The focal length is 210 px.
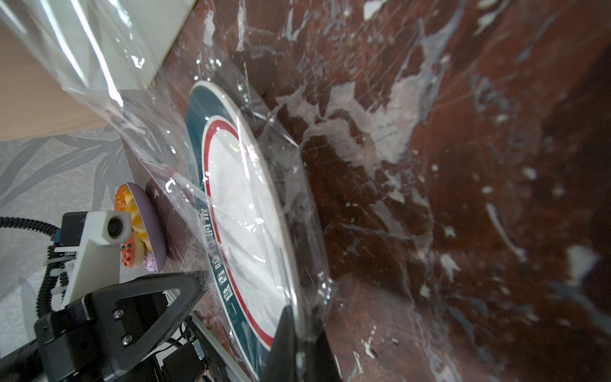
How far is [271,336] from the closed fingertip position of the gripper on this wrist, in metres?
0.084

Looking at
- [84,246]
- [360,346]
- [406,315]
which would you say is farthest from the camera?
[84,246]

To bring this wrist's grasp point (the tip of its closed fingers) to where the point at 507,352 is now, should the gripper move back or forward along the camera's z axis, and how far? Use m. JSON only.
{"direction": "back", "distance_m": 0.025}

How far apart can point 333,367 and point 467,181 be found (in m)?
0.066

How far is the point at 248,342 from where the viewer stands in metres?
0.180

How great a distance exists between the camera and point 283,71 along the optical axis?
108 millimetres

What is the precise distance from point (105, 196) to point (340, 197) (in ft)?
2.318

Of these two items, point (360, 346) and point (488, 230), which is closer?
point (488, 230)

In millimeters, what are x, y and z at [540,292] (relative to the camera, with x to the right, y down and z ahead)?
(69, 26, 61)

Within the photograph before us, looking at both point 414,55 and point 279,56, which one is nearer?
point 414,55

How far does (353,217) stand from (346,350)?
80 millimetres

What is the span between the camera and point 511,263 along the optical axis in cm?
6.4

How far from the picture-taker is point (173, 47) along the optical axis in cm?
18.8

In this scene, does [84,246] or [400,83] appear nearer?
[400,83]

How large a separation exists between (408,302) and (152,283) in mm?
213

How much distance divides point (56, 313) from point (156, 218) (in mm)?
284

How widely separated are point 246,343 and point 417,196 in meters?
0.179

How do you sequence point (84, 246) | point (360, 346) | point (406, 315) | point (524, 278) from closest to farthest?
point (524, 278) < point (406, 315) < point (360, 346) < point (84, 246)

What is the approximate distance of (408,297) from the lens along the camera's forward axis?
0.090 meters

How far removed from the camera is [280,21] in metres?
0.101

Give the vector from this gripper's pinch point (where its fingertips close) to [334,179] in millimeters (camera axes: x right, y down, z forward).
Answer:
(17, -57, 7)

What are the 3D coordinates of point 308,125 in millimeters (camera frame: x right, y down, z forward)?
(5, -30, 105)

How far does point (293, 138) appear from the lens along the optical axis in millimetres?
114

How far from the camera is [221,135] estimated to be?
0.468 feet

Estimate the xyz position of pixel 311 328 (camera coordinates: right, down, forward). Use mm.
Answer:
(5, 46, 77)

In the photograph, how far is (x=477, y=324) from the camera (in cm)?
7.4

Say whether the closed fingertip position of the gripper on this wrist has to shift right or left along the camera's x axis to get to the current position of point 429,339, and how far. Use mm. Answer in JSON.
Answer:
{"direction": "right", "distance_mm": 53}
